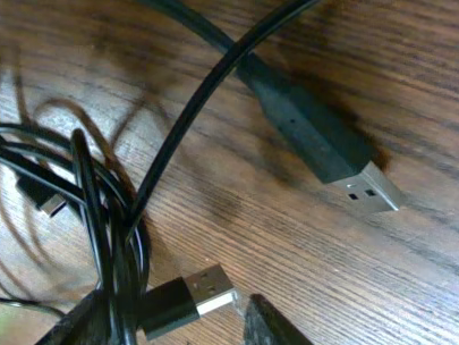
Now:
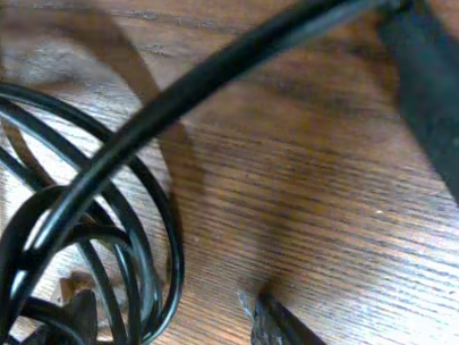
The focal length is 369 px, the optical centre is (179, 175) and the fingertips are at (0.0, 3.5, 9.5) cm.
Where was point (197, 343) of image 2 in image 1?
[194, 328]
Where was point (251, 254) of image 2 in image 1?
[243, 277]
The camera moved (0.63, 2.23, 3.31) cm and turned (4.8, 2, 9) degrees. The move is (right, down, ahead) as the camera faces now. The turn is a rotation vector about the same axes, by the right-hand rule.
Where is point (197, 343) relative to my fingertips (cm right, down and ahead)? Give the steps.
Match in image 1: (194, 328)
Lens distortion: small
Without the rotation = (194, 328) rotated by (-4.8, -2, -9) degrees = (209, 362)
Disparity in y = 362 - 343 = 19 px
Pixels from centre = 362 - 175 = 187 px
Depth = (focal length * move down - pixels from centre * move ahead) / disparity = (369 * 2.23 - 187 * 3.31) / 19 = (822.87 - 618.97) / 19 = 203.9 / 19 = 10.7 cm
Right of the camera = (x - centre x) * depth / focal length = (197 - 179) * 10.7 / 369 = 0.5 cm
Down from the camera = (y - centre y) * depth / focal length = (343 - 175) * 10.7 / 369 = 4.9 cm
Offset = (right, down, depth) - fingertips = (0.5, 4.9, 10.7) - (0.0, 3.5, 9.5) = (0.5, 1.4, 1.2) cm
Between the fingers? maybe
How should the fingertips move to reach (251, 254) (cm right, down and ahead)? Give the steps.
Match in image 1: (243, 277)
Lens distortion: small
Without the rotation = (243, 277) rotated by (-4.8, -2, -9) degrees = (249, 300)
Disparity in y = 300 - 254 = 46 px
Pixels from centre = 300 - 175 = 125 px
Depth = (focal length * move down - pixels from centre * move ahead) / disparity = (369 * 2.23 - 125 * 3.31) / 46 = (822.87 - 413.75) / 46 = 409.12 / 46 = 8.9 cm
Right of the camera = (x - centre x) * depth / focal length = (251 - 179) * 8.9 / 369 = 1.7 cm
Down from the camera = (y - centre y) * depth / focal length = (254 - 175) * 8.9 / 369 = 1.9 cm
Offset = (right, down, depth) - fingertips = (1.7, 1.9, 8.9) - (0.0, 3.5, 9.5) = (1.7, -1.6, -0.6) cm
Between the fingers? maybe
